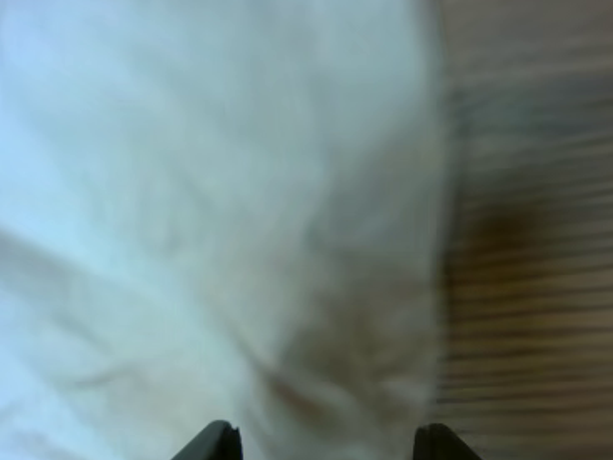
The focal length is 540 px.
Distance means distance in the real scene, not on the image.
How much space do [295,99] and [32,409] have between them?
13.2cm

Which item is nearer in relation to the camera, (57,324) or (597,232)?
(597,232)

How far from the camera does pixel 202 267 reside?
0.16 metres

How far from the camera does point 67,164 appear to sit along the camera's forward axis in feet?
0.55

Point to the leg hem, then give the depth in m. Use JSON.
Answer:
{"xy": [417, 205], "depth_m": 0.141}

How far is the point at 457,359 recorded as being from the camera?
140 millimetres

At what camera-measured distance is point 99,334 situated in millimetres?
170

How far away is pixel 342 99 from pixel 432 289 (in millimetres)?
56

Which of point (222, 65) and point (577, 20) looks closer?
point (577, 20)

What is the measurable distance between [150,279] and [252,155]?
0.05m

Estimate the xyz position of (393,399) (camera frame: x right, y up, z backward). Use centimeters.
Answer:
(2.4, -4.6, -14.5)

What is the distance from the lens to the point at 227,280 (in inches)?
6.17

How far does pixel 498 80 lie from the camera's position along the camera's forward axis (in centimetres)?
13.4

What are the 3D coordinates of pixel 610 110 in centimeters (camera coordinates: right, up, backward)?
(7.3, 2.8, -12.7)

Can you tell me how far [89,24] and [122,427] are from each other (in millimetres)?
123

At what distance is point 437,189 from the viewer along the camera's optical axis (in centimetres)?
13.9

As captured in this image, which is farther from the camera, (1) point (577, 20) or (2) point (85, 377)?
(2) point (85, 377)

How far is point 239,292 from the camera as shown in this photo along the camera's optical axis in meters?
0.16
